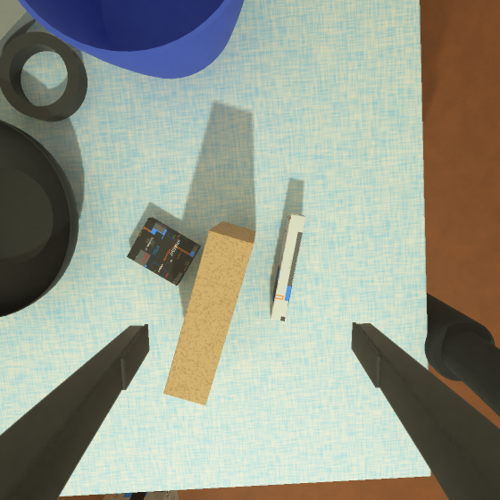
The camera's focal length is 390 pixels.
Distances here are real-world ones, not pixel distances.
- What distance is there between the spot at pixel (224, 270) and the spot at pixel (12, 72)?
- 39.2 centimeters
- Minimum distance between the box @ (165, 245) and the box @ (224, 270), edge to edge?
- 2.0 centimeters
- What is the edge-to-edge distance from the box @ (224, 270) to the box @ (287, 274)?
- 4.0 centimeters
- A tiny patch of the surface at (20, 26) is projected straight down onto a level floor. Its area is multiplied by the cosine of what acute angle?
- 89 deg
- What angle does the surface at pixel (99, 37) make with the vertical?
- 12 deg
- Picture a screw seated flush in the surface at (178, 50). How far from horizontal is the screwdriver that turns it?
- 5 deg
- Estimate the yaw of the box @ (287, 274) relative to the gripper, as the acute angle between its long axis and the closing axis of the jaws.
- 79 deg
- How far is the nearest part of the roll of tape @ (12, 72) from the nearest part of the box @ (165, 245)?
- 17.4 centimeters
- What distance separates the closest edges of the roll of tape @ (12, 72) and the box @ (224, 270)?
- 24.6 centimeters
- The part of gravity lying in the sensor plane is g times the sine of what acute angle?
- 8 deg
